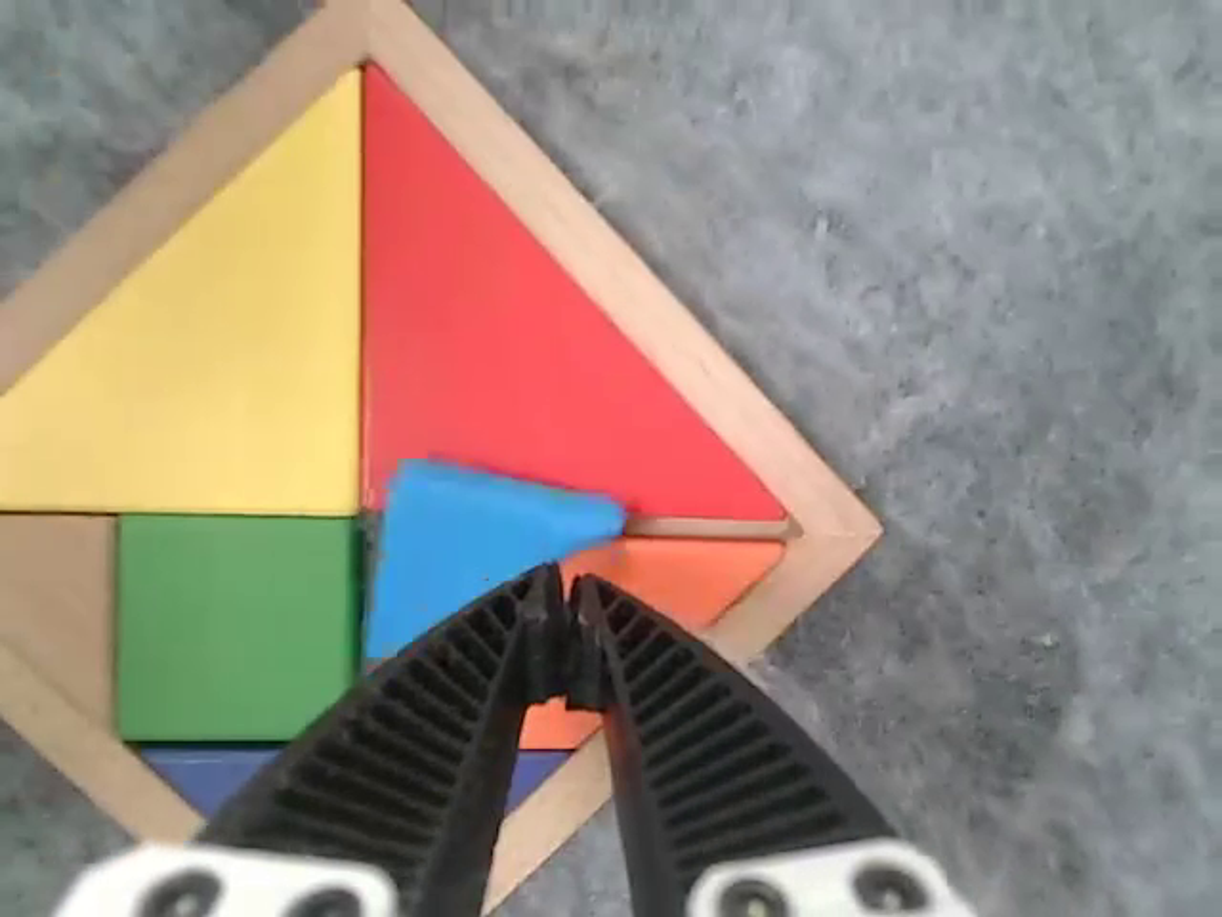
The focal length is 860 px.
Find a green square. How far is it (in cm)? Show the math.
Pixel: (233, 623)
Endpoints: (239, 516), (239, 742)
Size in the image = 742 - 516 = 226 px
True size ≈ 3.6 cm
Distance from the camera = focal length × true size / size in the image = 860 × 3.6 / 226 = 13.7 cm
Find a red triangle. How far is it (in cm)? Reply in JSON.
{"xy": [499, 363], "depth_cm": 13.9}
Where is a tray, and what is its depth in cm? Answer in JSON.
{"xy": [631, 323], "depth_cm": 14.1}
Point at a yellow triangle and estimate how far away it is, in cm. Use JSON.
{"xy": [230, 344], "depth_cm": 13.4}
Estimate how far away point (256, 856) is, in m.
0.075
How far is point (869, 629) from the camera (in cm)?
15.3
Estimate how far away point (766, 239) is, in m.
0.148
